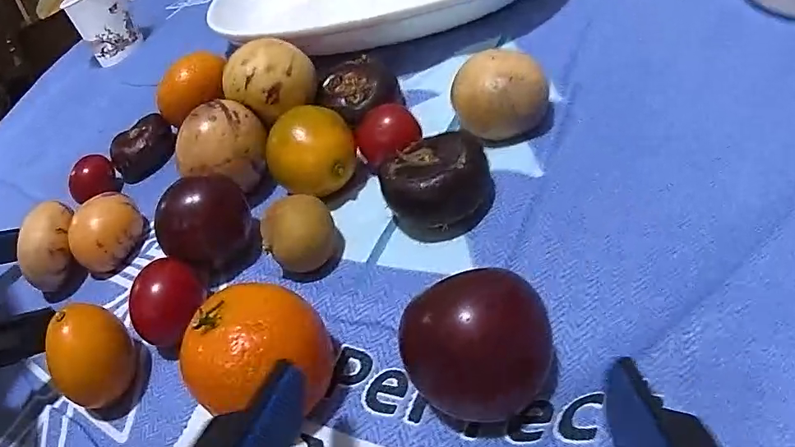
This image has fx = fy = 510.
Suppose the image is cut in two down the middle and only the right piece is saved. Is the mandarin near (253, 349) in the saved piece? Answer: No.
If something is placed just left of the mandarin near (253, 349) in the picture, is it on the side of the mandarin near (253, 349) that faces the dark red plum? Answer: No.
